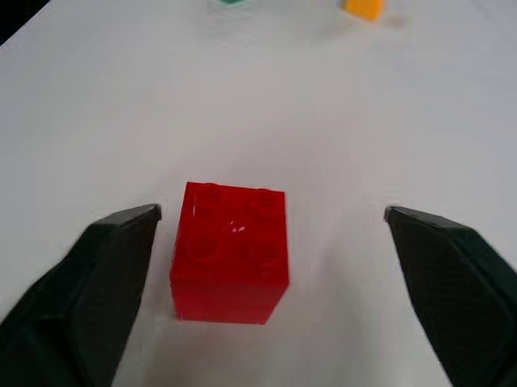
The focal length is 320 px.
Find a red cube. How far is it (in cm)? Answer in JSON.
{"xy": [230, 269], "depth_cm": 8.9}
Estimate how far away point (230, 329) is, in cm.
11.3
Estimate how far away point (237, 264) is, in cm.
9.0
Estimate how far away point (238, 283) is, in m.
0.088
